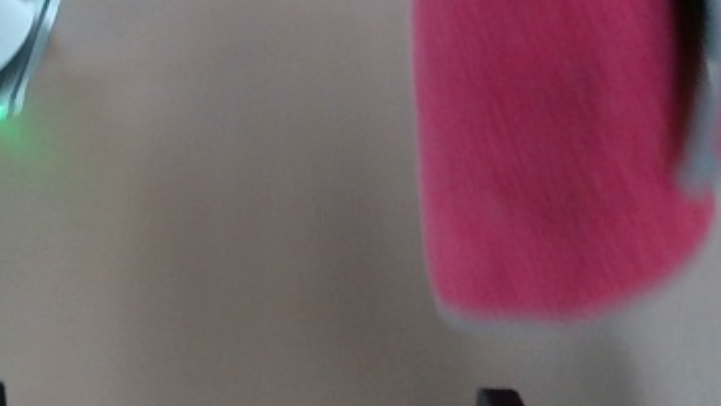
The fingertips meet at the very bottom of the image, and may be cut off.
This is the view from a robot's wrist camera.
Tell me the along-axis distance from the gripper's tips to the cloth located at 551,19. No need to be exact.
6 cm
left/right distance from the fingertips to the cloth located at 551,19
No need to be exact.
8 cm to the right
